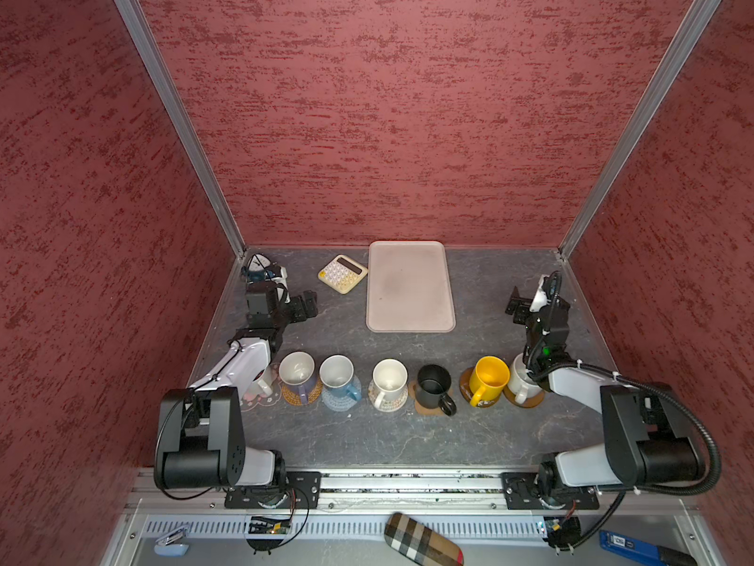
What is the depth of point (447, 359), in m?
0.97
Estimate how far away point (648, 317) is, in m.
0.88
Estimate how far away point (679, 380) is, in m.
0.78
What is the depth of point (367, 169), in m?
1.01
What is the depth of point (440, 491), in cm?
77.2
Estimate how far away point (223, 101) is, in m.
0.88
